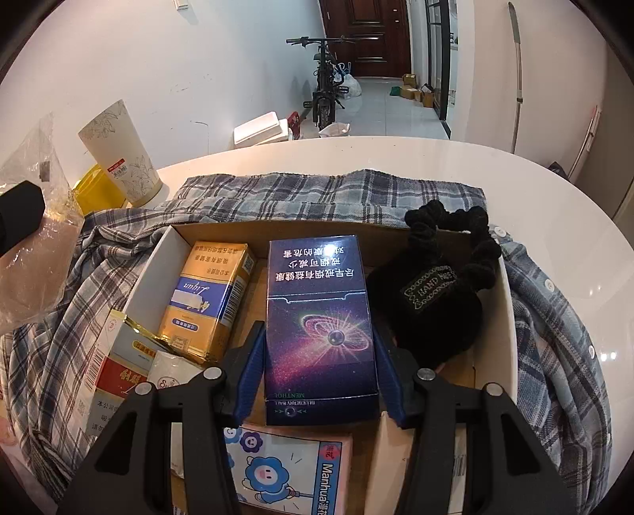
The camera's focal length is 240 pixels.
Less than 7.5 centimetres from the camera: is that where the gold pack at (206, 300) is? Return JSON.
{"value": false}
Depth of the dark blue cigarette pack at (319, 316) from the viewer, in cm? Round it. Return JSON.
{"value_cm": 11}
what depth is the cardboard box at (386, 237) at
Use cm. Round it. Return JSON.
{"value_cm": 14}
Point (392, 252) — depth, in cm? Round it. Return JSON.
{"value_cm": 14}
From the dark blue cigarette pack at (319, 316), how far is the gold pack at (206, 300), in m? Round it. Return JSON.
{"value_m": 0.09}
